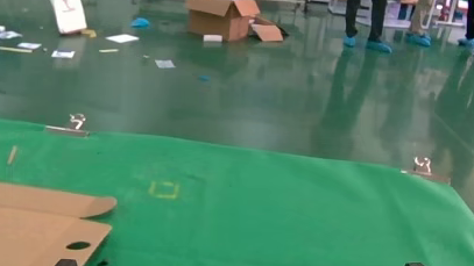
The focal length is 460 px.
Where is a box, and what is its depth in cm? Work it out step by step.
Pixel: (212, 16)
Edges: (188, 13), (250, 20)
Size in pixels = sqrt((250 - 188)^2 + (20 - 13)^2) = 62 px
Actual size: about 59.3 cm
Depth = focal length * actual size / size in pixels = 460 * 59.3 / 62 = 440.0 cm
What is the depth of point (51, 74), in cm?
319.9
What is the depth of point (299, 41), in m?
4.621
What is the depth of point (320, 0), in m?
6.158
